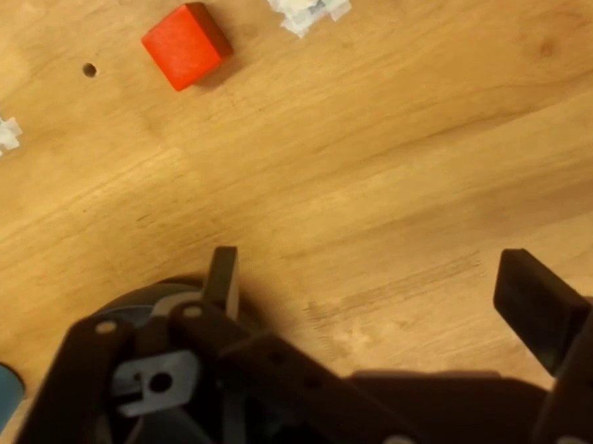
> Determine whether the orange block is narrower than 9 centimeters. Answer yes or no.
yes
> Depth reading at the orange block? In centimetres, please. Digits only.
28
